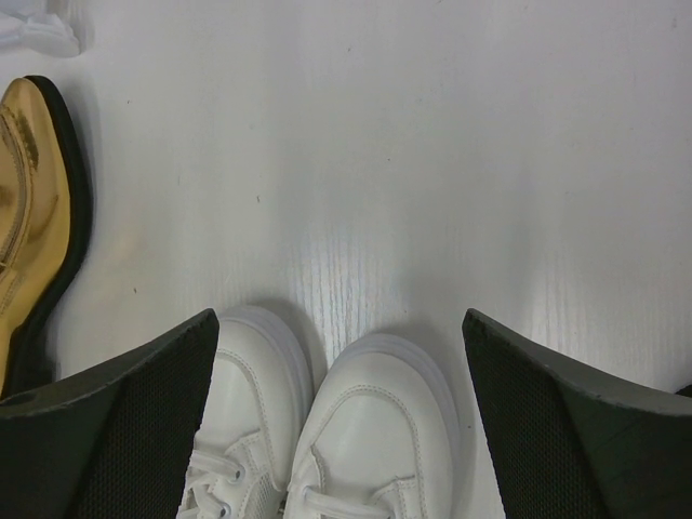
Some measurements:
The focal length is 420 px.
side-to-side offset of the white sneaker at 378,446 from fingertips
(in m) Round it. Reply in plain English. -> Should be 0.02 m to the right.
fingertips to the gold shoe, forward component along the tool axis only in m? Round it. Reply in plain English. -> Approximately 0.15 m.
Please say if the gold shoe is on the left or right of the tool. Reply in plain English. -> For the gold shoe, it's left.
How far does the white sneaker at 378,446 lie from the point of view of this shot in m? Round it. Reply in plain English. -> The camera is 0.20 m from the white sneaker at 378,446.
